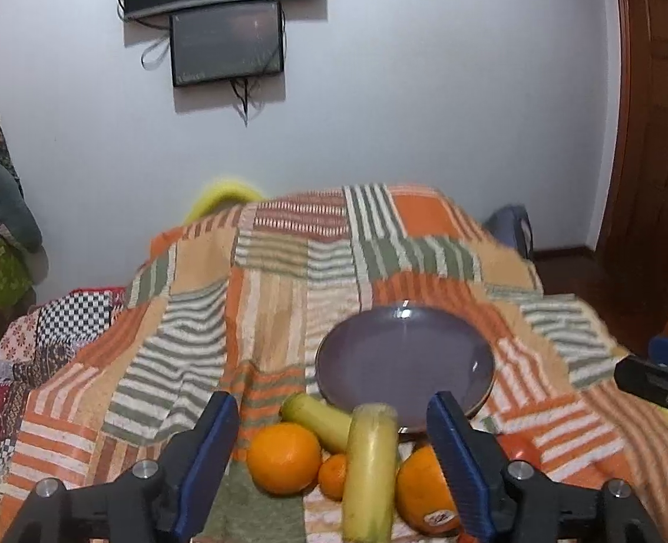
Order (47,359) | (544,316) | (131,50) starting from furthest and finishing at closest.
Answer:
(131,50) → (47,359) → (544,316)

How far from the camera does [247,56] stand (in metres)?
1.068

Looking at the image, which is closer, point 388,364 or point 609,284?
point 388,364

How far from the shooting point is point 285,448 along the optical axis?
0.258 m

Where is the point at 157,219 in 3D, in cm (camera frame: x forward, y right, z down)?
(131.3, -69.8, -22.0)

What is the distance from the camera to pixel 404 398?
34.0cm

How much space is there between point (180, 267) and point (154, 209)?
880mm

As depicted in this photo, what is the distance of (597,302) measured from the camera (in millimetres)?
1568

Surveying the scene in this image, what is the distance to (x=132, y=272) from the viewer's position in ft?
4.507

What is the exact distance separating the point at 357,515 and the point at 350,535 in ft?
0.049

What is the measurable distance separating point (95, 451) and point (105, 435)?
21 millimetres

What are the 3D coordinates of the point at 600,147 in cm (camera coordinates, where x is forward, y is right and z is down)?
(164.4, 157.9, -78.7)

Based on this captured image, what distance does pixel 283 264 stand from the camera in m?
0.567

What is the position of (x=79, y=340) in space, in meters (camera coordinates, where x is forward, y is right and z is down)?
(0.685, -0.597, 0.147)

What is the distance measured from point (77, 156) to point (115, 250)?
431 mm

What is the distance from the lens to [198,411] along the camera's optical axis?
32.4 cm

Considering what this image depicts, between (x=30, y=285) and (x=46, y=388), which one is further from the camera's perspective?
(x=30, y=285)

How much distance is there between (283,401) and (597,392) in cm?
35.3

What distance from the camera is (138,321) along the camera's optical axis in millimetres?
483

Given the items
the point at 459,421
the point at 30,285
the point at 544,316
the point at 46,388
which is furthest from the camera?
the point at 30,285

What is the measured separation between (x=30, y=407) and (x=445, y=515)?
40.2 cm

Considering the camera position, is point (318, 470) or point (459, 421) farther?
point (318, 470)

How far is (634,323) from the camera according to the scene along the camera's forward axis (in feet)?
4.512
